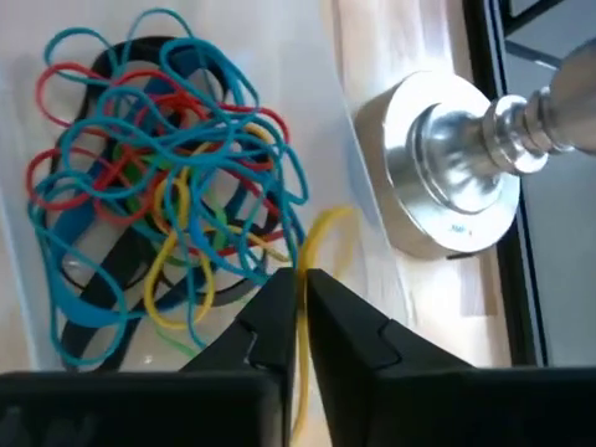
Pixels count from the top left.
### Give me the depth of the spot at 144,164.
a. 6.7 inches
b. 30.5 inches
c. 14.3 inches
a. 6.7 inches

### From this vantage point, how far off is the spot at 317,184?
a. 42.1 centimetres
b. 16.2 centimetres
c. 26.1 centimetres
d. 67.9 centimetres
c. 26.1 centimetres

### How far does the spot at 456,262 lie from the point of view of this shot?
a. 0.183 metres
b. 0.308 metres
b. 0.308 metres

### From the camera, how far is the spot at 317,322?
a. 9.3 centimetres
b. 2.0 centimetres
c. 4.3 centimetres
a. 9.3 centimetres

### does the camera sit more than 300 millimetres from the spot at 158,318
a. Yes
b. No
b. No

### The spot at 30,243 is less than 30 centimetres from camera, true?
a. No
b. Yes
b. Yes

